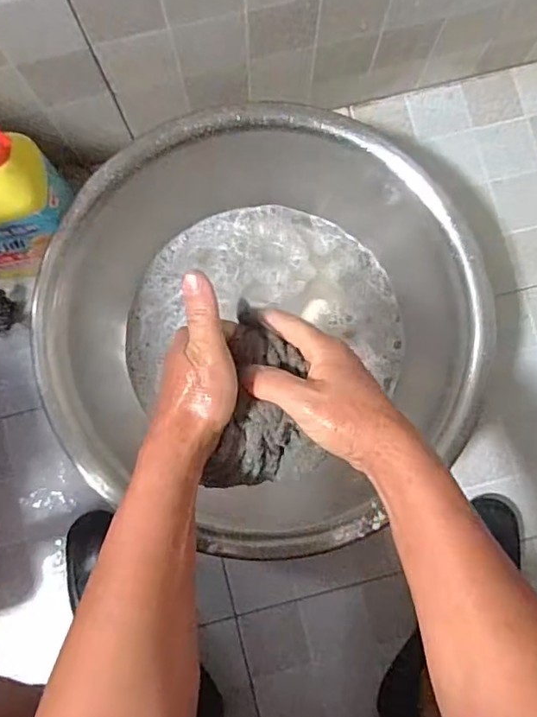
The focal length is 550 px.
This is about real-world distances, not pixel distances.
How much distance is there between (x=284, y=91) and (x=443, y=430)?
1.420 ft

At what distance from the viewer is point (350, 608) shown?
66.7cm

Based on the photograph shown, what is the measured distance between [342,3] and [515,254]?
0.37 meters

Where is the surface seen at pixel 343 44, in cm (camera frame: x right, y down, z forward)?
(8.2, -34.3, 60.5)

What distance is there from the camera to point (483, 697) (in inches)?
12.41

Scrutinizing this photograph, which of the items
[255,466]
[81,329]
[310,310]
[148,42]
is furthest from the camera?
[310,310]

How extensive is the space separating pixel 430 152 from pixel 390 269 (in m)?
0.17

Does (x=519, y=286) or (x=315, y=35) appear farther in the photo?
(x=519, y=286)

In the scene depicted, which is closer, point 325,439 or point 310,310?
point 325,439

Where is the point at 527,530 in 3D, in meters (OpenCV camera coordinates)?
(0.322, 0.214, 0.691)

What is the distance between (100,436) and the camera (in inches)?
22.94

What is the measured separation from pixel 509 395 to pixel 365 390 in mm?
401

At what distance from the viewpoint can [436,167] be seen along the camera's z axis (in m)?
0.72

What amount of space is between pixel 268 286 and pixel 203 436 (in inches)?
13.45

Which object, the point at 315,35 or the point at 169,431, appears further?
the point at 315,35

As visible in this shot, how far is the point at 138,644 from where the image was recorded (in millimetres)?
328

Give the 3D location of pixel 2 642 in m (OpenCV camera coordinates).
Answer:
(-0.311, 0.331, 0.644)

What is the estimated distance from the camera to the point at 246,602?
0.67m

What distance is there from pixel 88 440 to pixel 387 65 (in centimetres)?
55.7

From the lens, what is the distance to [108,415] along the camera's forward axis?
0.60m

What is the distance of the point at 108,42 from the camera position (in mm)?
518

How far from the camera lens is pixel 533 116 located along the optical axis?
28.84 inches

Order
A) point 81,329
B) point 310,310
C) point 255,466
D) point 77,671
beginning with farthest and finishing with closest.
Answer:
point 310,310 → point 81,329 → point 255,466 → point 77,671
